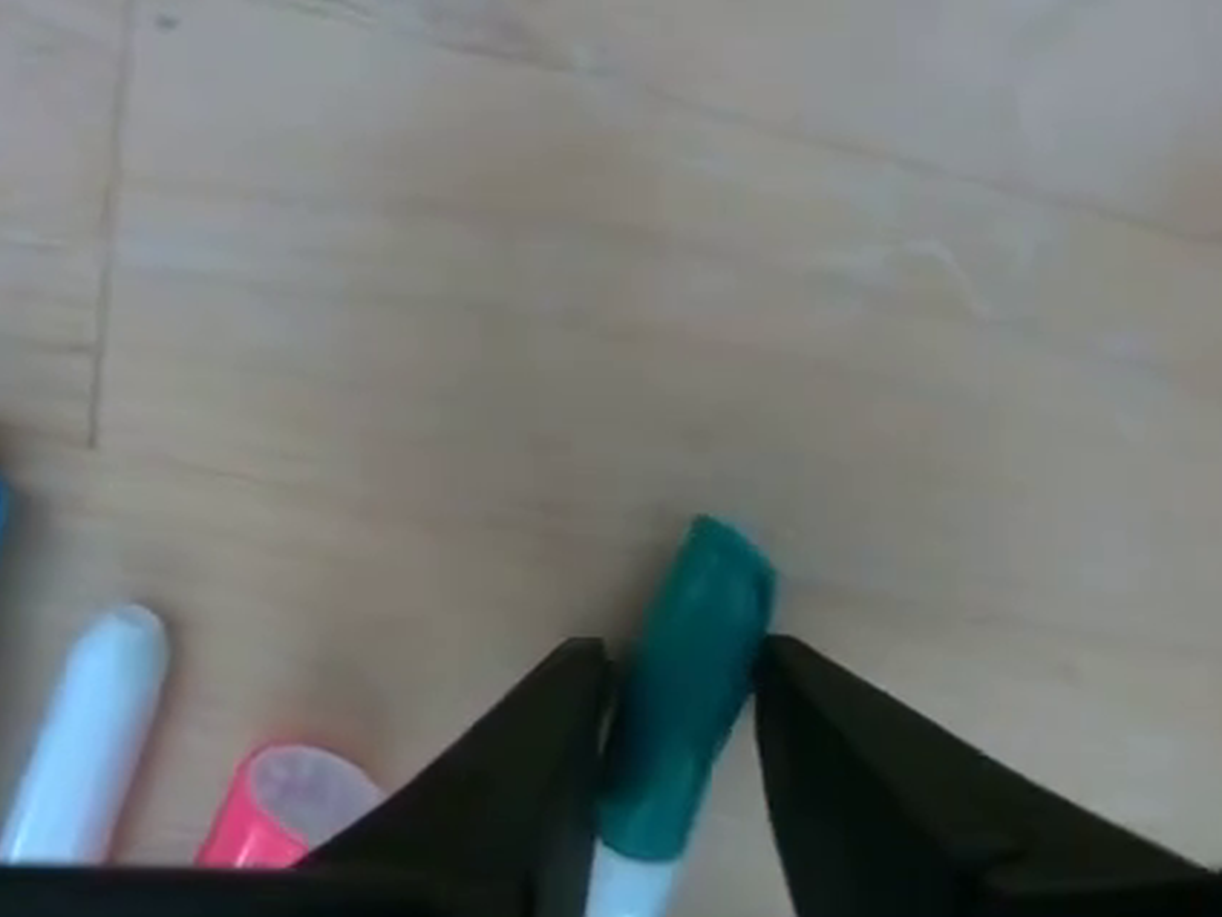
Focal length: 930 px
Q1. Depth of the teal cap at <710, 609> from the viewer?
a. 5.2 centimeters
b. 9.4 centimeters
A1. b.

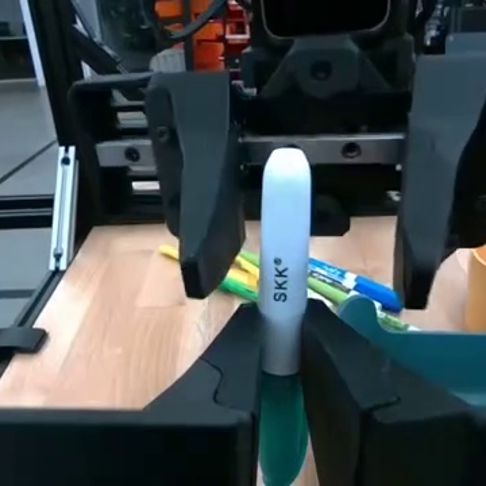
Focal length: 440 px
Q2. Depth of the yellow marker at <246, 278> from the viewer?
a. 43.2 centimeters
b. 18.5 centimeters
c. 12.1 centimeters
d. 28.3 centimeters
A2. a.

